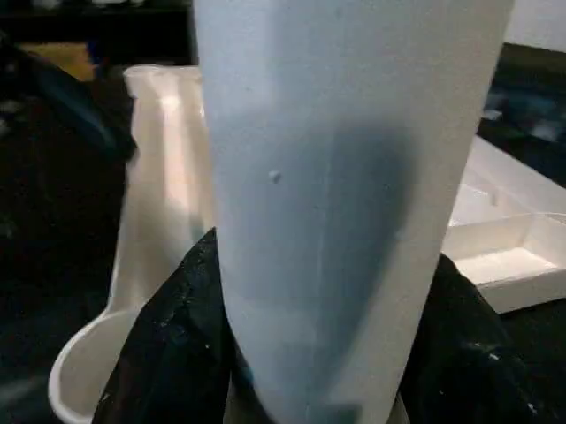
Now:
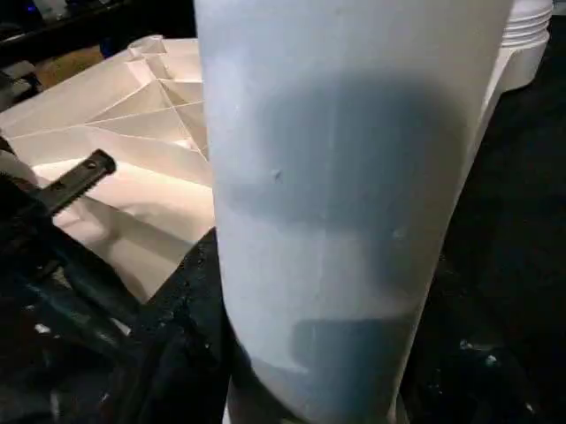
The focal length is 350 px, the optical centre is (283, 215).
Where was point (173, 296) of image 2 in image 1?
on the gripper
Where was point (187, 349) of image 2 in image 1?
on the gripper
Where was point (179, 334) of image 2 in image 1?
on the gripper
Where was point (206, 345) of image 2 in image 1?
on the gripper
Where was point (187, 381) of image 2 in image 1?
on the gripper
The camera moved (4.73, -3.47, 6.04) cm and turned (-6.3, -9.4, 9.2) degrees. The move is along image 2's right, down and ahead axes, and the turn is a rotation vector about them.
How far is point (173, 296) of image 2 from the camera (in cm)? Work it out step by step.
Match in image 1: it moves with the camera, so can't triangulate
Depth ≈ 6.8 cm
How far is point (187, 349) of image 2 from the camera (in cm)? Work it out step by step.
Match in image 1: it moves with the camera, so can't triangulate
Depth ≈ 6.2 cm
